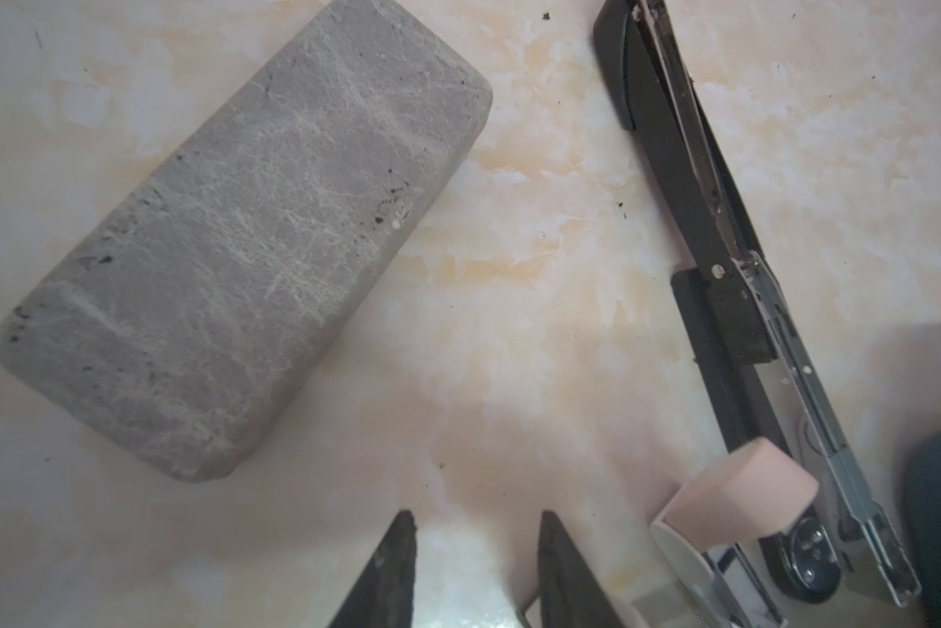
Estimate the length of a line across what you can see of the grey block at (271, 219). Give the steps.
Real size ≈ 15.7 cm
Edge pixels: (92, 427), (433, 33)
Size in pixels = sqrt((433 - 92)^2 + (427 - 33)^2) = 521 px
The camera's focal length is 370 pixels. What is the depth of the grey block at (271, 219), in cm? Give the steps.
Depth = focal length * real size / size in pixels = 370 * 15.7 / 521 = 11.1 cm
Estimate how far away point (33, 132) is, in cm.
13.5
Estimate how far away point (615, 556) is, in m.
0.158
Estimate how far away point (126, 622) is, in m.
0.117
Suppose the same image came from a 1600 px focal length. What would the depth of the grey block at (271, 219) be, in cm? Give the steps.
Depth = focal length * real size / size in pixels = 1600 * 15.7 / 521 = 48.2 cm
